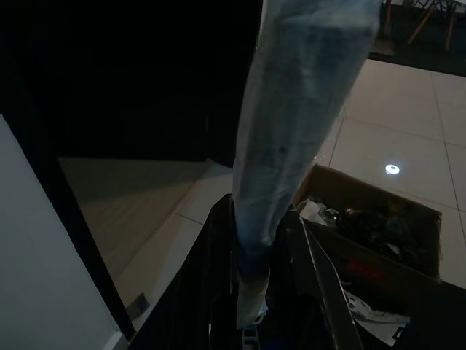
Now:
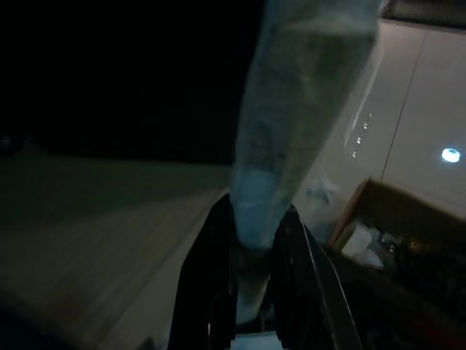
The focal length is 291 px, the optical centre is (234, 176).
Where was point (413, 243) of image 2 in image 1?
[349, 210]
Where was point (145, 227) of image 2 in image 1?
[131, 208]
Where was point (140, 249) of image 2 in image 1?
[127, 226]
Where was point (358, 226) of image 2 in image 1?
[309, 201]
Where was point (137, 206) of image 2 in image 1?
[121, 192]
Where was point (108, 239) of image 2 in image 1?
[96, 219]
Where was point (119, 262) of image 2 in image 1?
[108, 237]
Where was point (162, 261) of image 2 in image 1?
[148, 234]
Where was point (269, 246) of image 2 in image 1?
on the gripper
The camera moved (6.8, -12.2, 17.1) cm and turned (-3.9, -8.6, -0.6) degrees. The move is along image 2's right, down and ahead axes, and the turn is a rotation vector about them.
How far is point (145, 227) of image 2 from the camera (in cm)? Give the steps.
In image 1: (131, 208)
Lens distortion: small
Without the rotation = (131, 208) rotated by (3.9, 8.6, 0.6) degrees = (178, 186)
Shift in y = 186 - 227 = -41 px
Pixels from centre = 186 - 176 = 10 px
Depth = (focal length · move down - pixels from centre · move ahead) / shift = (291 · (-12.2) - 10 · 17.1) / (-41) = (-3550.2 - 171) / (-41) = -3721.2 / (-41) = 90.8 cm
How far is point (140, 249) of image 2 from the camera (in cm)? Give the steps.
In image 1: (127, 226)
Lens distortion: small
Without the rotation = (127, 226) rotated by (3.9, 8.6, 0.6) degrees = (175, 203)
Shift in y = 203 - 249 = -46 px
Pixels from centre = 203 - 176 = 27 px
Depth = (focal length · move down - pixels from centre · move ahead) / shift = (291 · (-12.2) - 27 · 17.1) / (-46) = (-3550.2 - 461.7) / (-46) = -4011.9 / (-46) = 87.2 cm
